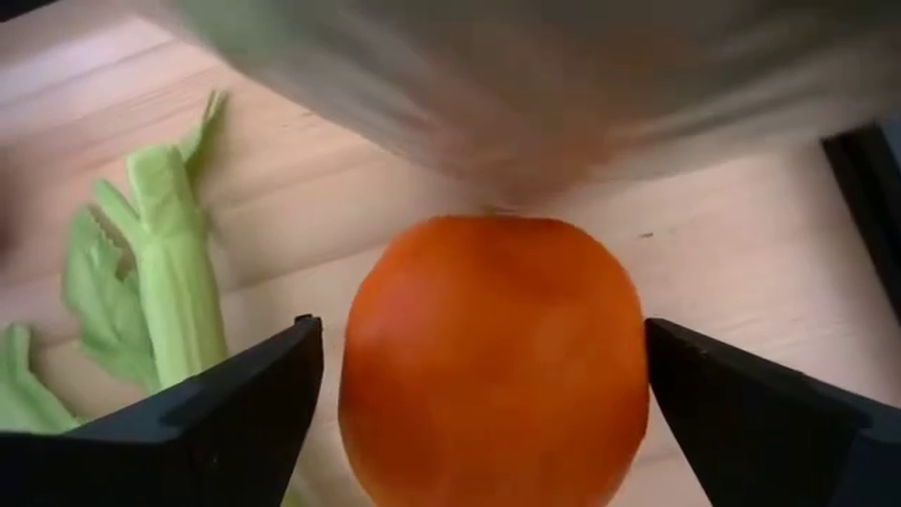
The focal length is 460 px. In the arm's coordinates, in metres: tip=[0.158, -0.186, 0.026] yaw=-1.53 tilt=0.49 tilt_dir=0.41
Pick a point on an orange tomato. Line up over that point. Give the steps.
Orange tomato: pixel (492, 358)
Where the gripper would land: (489, 334)
Gap right in the image ≈ 0.003 m
Gap up in the image ≈ -0.002 m
Image right, in the arm's axes = (cos(yaw), sin(yaw)) = (cos(-1.53), sin(-1.53)) = (0.041, -0.999)
Image up, in the arm's axes = (-sin(yaw), cos(yaw)) = (0.999, 0.041)
Move = gap right · image right + gap up · image up = 0.003 · (0.041, -0.999) + (-0.002) · (0.999, 0.041) = (-0.002, -0.003) m
Target = tip + move = (0.158, -0.186) + (-0.002, -0.003) = (0.156, -0.189) m
Distance to move = √((-0.002)² + (-0.003)²) = 0.004 m
Lined up to begin with (within 0.02 m)? 0.004 < 0.02, so yes
